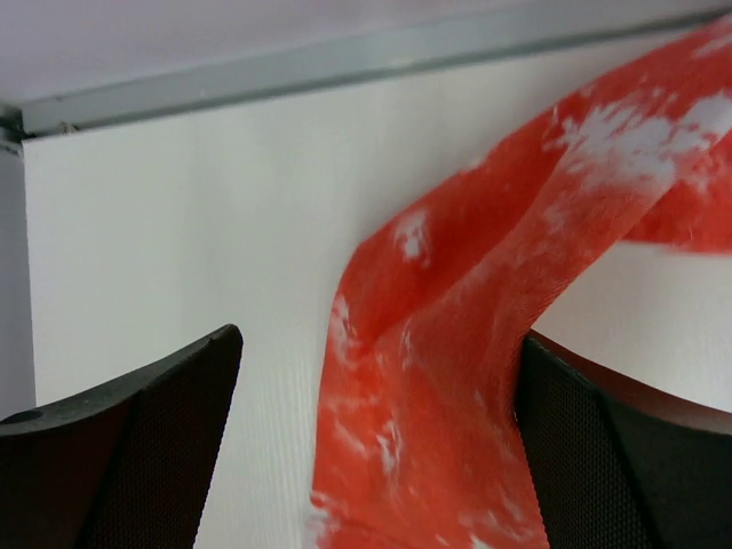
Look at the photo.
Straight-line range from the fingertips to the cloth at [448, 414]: 4.3 cm.
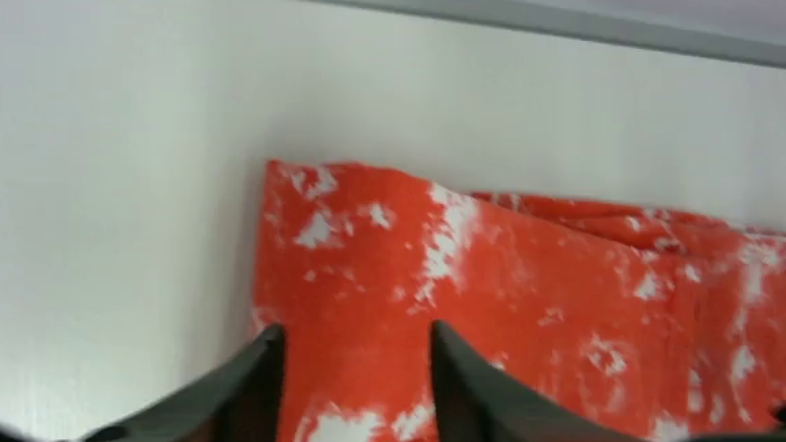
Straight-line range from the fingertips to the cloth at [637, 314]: 37.4 cm.
